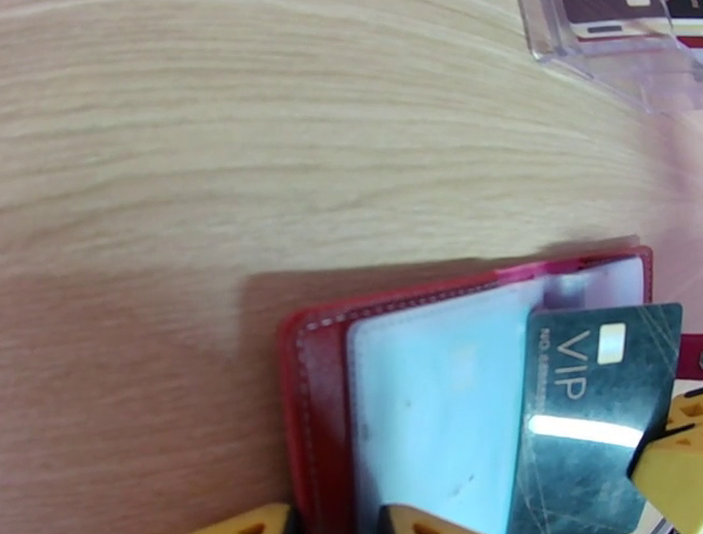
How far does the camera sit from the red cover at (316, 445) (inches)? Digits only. 3.2
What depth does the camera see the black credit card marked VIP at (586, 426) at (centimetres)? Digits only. 11.3
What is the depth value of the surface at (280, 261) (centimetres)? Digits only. 8.5
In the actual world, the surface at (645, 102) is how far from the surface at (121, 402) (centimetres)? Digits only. 21.3
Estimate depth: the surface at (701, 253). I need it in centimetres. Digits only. 22.0
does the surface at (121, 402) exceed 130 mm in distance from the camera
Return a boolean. false
